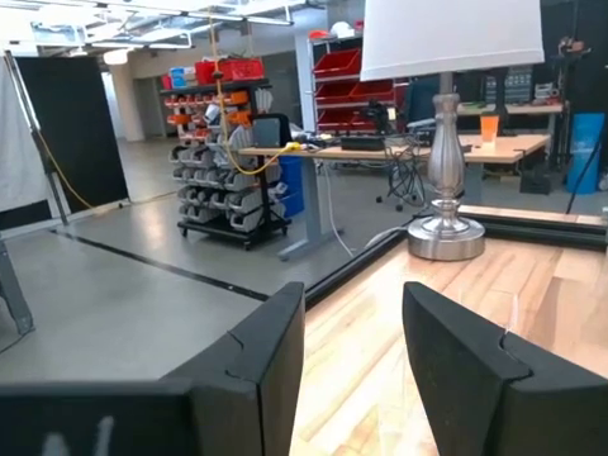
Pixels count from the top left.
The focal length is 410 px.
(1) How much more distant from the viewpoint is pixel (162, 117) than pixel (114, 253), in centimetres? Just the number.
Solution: 209
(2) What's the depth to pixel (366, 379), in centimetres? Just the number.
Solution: 39
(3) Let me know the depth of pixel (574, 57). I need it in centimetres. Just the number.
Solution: 331
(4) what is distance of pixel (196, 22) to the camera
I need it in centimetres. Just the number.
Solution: 510
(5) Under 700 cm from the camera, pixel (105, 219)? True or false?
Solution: True
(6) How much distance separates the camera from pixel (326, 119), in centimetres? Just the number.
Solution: 479
